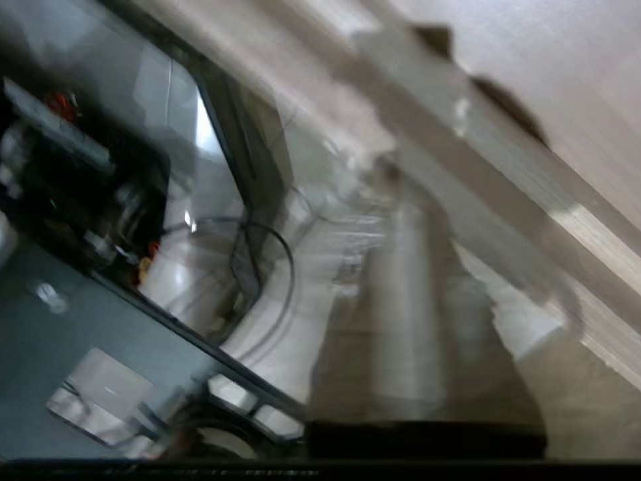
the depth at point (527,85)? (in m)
about 0.338m

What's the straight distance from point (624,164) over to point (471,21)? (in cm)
about 17.6cm

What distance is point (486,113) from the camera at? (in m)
about 0.354m

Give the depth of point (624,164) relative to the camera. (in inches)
about 13.5in

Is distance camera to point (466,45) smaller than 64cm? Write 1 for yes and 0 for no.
1

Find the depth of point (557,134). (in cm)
about 34.7cm

